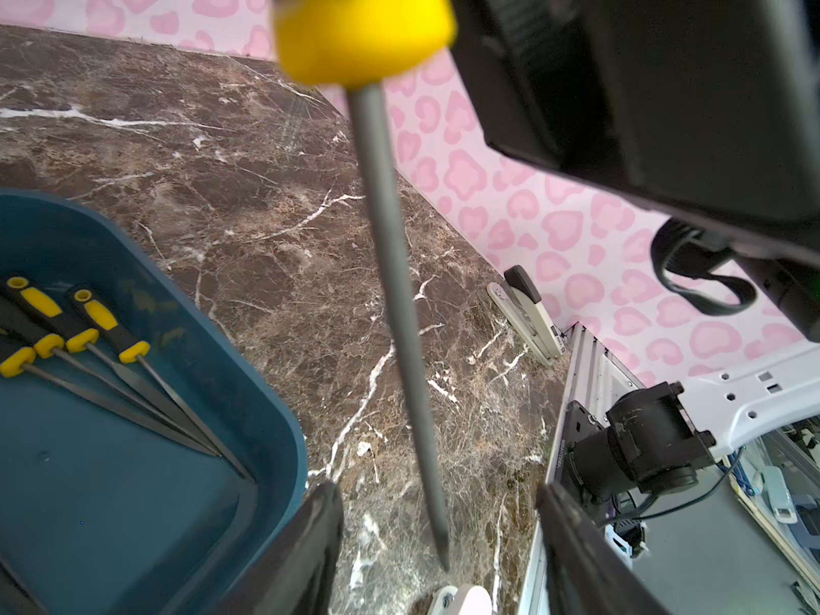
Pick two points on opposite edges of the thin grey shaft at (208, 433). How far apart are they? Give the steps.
Actual size: about 11.3 cm
Endpoints: (138, 356), (253, 482)
Size in the image = sqrt((253 - 138)^2 + (482 - 356)^2) = 171 px
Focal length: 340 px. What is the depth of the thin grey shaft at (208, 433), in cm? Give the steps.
Depth = focal length * actual size / size in the image = 340 * 11.3 / 171 = 22.5 cm
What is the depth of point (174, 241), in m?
0.309
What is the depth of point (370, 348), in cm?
36.3
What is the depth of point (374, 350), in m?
0.364
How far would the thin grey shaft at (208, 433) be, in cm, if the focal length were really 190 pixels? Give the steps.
Depth = focal length * actual size / size in the image = 190 * 11.3 / 171 = 12.6 cm
